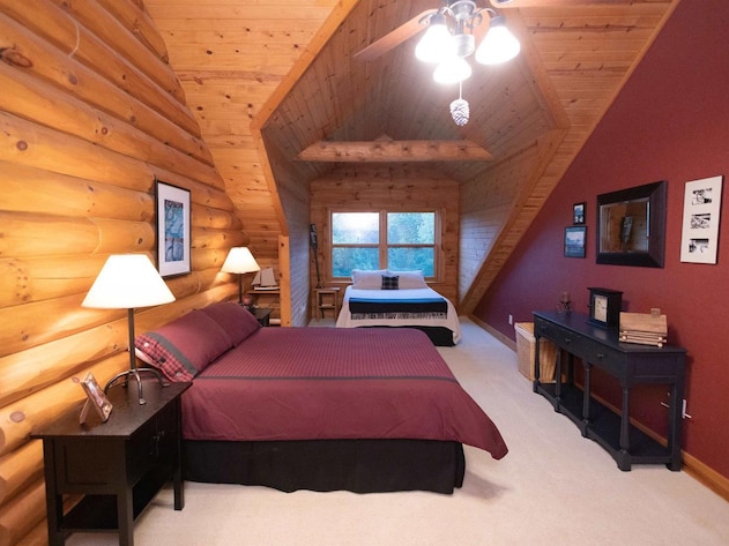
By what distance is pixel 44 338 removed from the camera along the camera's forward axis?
1.65 m

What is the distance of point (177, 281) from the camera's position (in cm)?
289

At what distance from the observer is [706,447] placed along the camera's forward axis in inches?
87.0

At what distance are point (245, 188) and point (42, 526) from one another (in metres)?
2.88

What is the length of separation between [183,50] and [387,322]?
141 inches

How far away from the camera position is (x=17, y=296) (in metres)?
1.51

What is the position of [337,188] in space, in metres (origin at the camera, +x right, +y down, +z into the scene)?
(-0.47, -1.48, 6.69)

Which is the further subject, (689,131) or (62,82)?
(689,131)

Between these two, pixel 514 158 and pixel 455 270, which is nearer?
pixel 514 158

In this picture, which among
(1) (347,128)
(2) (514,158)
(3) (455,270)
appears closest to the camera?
(2) (514,158)

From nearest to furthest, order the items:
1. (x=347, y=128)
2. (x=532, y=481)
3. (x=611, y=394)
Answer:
(x=532, y=481), (x=611, y=394), (x=347, y=128)

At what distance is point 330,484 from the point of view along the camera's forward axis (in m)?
2.12

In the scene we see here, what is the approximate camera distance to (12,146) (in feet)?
4.87

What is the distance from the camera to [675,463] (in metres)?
2.31

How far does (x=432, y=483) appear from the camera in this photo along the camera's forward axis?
2.10 metres

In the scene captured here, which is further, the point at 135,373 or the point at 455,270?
the point at 455,270

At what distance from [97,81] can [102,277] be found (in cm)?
107

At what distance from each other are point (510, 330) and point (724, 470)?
3083 mm

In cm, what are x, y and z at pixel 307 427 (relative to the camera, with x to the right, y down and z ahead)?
(-30, 82, 202)

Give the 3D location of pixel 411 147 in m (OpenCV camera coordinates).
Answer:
(0.56, -1.50, 4.53)

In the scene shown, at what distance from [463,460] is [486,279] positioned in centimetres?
399

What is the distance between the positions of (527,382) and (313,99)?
11.1ft

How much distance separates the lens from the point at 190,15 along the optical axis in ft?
7.99
